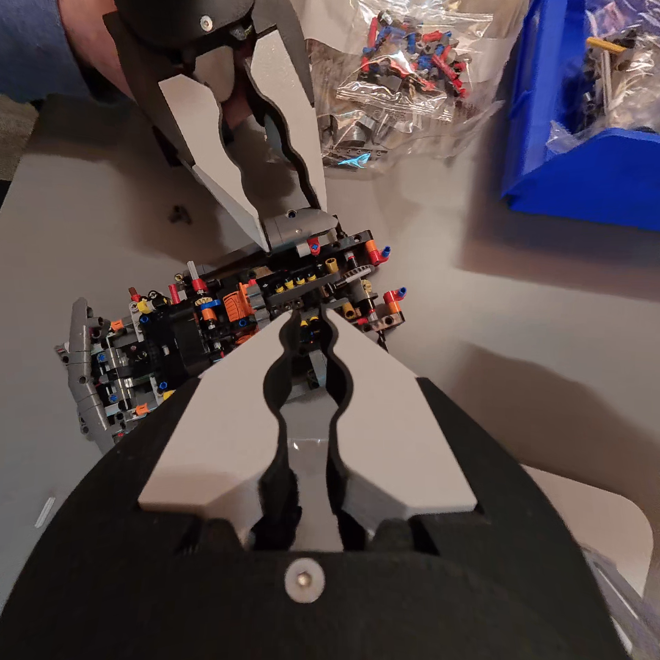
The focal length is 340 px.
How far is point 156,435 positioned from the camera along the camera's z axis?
73mm

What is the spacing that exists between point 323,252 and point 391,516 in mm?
201

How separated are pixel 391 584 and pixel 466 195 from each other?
291 millimetres

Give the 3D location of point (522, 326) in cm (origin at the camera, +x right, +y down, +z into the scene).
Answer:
(14.4, -0.2, 26.9)

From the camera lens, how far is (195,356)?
0.221 m

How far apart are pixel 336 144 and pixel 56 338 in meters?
0.274

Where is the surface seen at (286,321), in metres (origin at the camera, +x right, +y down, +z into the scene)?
(-0.016, -0.003, 0.120)

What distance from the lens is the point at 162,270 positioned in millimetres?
271

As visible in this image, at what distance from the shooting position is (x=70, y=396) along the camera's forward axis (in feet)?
0.838

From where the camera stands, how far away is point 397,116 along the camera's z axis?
278 mm

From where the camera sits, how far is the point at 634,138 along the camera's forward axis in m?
0.178

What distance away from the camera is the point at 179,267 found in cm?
27.2

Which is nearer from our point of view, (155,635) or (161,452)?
(155,635)

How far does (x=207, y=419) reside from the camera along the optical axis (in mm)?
78

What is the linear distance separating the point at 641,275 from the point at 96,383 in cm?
41.8

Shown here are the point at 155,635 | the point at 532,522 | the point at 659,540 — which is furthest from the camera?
the point at 659,540

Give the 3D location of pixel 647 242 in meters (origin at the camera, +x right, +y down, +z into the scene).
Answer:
(0.239, -0.066, 0.279)

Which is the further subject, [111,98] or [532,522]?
[111,98]

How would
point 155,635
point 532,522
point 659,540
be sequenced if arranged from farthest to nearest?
point 659,540 > point 532,522 > point 155,635

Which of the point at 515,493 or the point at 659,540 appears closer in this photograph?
the point at 515,493

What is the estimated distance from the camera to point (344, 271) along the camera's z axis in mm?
257

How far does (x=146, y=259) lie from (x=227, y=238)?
0.069 meters

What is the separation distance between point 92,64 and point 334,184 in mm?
182
